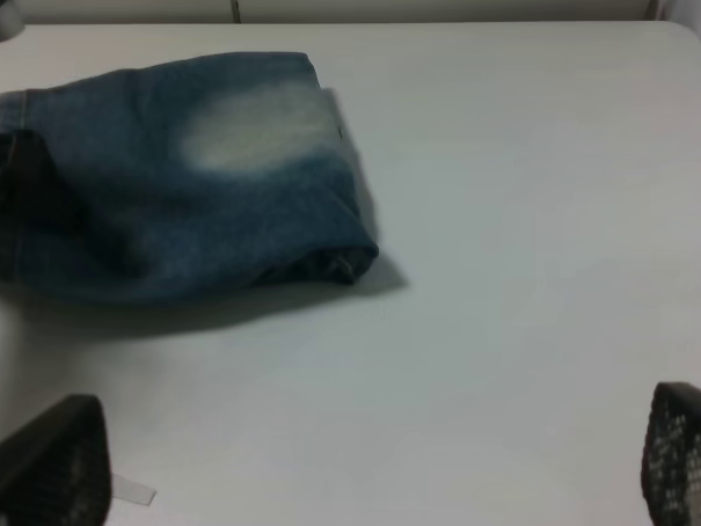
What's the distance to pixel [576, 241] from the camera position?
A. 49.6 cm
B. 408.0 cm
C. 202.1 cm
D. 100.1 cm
A
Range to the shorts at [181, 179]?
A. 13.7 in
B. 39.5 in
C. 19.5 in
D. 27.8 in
C
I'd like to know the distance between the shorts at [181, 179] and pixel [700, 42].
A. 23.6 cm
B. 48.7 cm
B
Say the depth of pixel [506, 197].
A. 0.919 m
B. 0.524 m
B
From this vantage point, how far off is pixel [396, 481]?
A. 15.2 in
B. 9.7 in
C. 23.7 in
A
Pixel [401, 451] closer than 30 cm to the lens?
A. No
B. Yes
A
